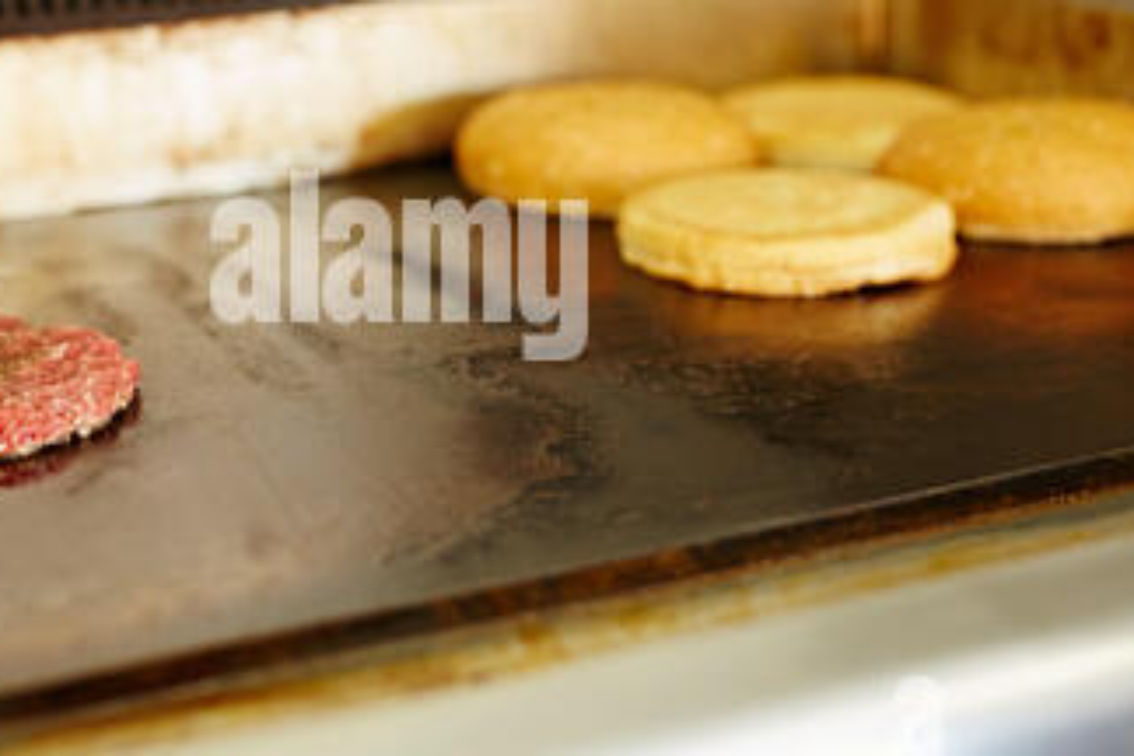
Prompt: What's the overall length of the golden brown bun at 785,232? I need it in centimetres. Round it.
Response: 11 centimeters

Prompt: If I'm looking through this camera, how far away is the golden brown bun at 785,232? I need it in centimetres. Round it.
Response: 82 centimeters

